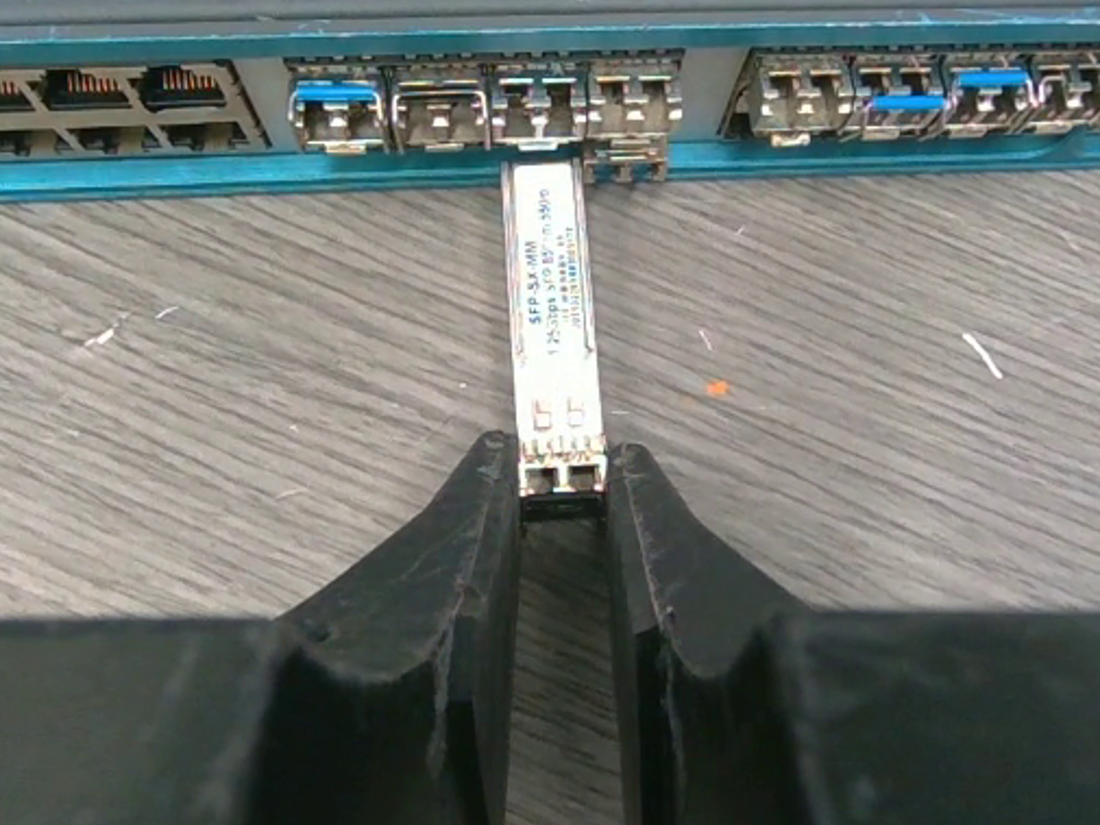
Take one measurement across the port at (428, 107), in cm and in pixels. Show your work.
True size ≈ 1.4 cm
Edge pixels: (390, 107), (486, 107)
Apparent size = 486 - 390 = 96 px
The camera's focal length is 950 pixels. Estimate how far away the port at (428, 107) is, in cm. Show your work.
Distance = focal length · true size / apparent size = 950 · 1.4 / 96 = 13.9 cm
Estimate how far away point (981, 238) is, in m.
0.170
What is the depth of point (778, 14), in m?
0.129
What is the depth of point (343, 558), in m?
0.147
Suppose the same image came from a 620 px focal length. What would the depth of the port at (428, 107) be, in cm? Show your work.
Distance = focal length · true size / apparent size = 620 · 1.4 / 96 = 9.0 cm
